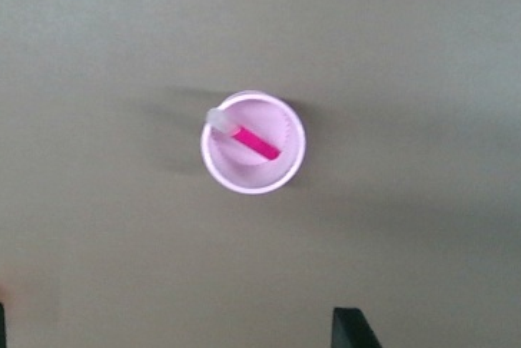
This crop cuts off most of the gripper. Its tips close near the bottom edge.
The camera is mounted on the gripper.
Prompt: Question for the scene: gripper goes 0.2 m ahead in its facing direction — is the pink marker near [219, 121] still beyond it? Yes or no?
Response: yes

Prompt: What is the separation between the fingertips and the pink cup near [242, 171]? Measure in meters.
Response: ~0.397 m

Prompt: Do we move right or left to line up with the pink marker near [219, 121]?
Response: right

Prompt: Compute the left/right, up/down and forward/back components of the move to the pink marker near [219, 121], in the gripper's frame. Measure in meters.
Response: right by 0.024 m, up by 0.043 m and forward by 0.320 m

